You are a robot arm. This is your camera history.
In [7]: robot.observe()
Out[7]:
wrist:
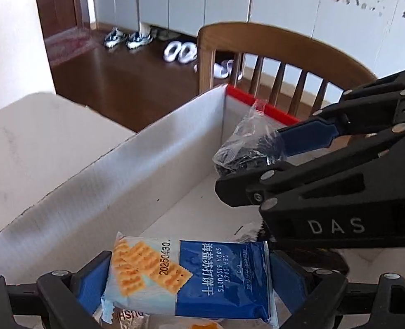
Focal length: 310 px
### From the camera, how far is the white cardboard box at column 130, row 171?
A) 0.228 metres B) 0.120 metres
A

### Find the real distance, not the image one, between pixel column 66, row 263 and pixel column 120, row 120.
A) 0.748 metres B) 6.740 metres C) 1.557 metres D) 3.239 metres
C

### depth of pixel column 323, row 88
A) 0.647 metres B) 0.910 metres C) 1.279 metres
A

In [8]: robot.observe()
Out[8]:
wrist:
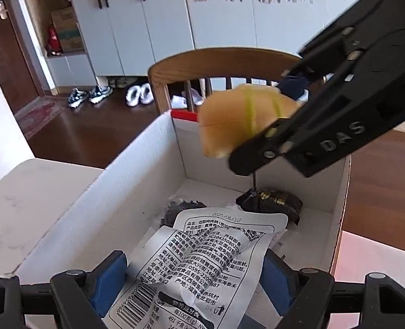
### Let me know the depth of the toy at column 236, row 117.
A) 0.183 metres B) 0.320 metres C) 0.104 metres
A

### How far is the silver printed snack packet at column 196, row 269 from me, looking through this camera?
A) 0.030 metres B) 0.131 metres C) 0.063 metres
B

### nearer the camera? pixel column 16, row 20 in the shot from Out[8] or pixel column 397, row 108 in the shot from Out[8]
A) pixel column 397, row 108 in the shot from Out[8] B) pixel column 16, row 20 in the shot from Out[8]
A

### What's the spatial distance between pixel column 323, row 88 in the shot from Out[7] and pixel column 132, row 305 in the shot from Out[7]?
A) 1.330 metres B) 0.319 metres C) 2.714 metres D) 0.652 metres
D

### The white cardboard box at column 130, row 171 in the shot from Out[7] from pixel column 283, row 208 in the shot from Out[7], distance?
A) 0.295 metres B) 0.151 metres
B

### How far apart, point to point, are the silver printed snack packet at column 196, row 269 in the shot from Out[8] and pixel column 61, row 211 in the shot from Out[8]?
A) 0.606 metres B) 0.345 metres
B

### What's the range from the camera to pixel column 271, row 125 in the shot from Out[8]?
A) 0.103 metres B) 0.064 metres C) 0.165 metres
C

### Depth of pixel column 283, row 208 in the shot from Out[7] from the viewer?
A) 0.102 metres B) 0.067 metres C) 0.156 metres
A

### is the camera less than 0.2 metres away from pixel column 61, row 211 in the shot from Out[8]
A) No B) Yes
A

